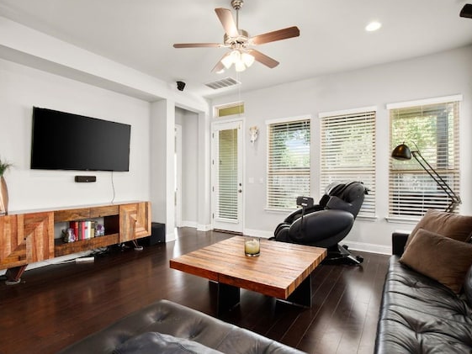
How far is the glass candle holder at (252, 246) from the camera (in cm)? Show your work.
Edges: (252, 238), (252, 256)
Actual size ≈ 17.1 cm
Size in pixels = 256 - 238 = 18 px
Focal length ≈ 260 px
Depth = focal length · actual size / size in pixels = 260 · 17.1 / 18 = 247.0 cm
